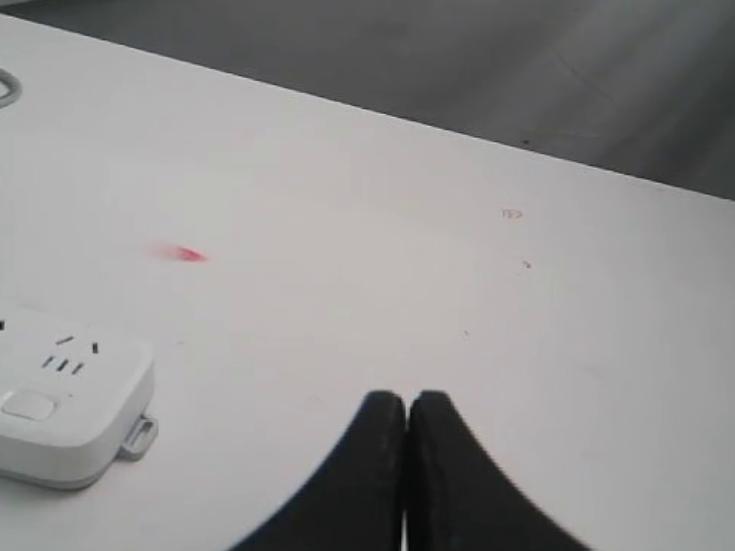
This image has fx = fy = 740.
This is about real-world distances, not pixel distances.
Operator: Estimate the distance that separates pixel column 202, row 527 and pixel column 392, row 243. Answer in a sentence.
Robot: A string stretched from pixel column 202, row 527 to pixel column 392, row 243 would measure 250 mm.
Operator: Estimate how far pixel column 171, row 336 lies from pixel column 226, row 89 in the physical scene. Answer in a sentence.
Robot: The 3D distance between pixel column 226, row 89 and pixel column 171, row 336 comes to 342 mm.
Operator: Compared with pixel column 135, row 322, is pixel column 392, row 243 farther from the camera? (Y/N)
Robot: Y
Operator: Pixel column 475, row 69 or pixel column 226, row 89, farther from camera? Answer in a sentence.
Robot: Of the two, pixel column 475, row 69 and pixel column 226, row 89, the farther is pixel column 475, row 69.
